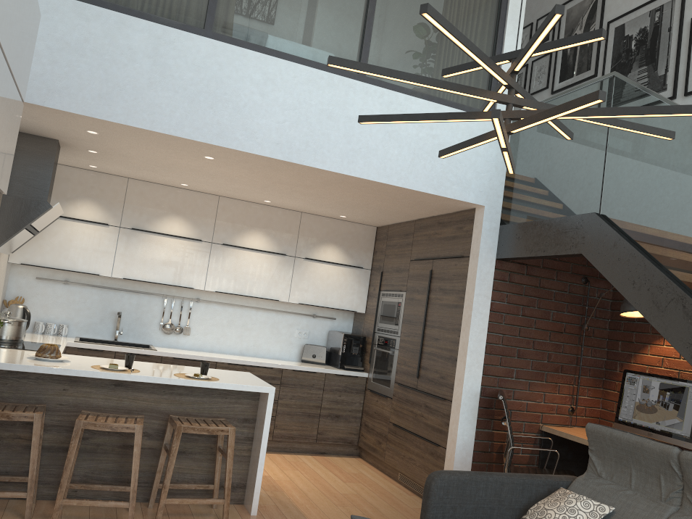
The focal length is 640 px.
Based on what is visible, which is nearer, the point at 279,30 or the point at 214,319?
the point at 279,30

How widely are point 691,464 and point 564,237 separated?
1.74 meters

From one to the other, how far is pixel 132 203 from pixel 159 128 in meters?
2.10

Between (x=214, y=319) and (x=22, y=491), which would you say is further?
(x=214, y=319)

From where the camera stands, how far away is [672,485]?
315 cm

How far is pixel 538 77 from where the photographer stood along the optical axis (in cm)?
694

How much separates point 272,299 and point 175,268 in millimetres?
996

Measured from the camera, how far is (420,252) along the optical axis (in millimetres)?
5933

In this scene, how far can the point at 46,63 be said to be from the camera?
3.93 m

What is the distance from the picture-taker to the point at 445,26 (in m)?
1.71

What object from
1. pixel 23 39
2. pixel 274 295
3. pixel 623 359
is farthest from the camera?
pixel 274 295

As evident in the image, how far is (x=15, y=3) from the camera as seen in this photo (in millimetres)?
2142

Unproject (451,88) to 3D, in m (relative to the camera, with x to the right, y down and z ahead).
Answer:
(0.33, -0.54, 2.01)

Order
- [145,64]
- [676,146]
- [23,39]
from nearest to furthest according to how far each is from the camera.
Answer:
[23,39] < [676,146] < [145,64]

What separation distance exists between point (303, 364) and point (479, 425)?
215 cm

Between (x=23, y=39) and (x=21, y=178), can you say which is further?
(x=21, y=178)

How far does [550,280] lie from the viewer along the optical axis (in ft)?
17.2

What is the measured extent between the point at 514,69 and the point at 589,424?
2.41 meters

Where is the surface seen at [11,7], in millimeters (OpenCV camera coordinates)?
(-1084, -817, 2097)

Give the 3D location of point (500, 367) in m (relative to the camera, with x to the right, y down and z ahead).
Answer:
(1.22, 0.85, 5.05)

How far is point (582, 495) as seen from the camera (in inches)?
132

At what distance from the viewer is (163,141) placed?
14.5ft

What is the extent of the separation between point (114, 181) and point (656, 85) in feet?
16.0
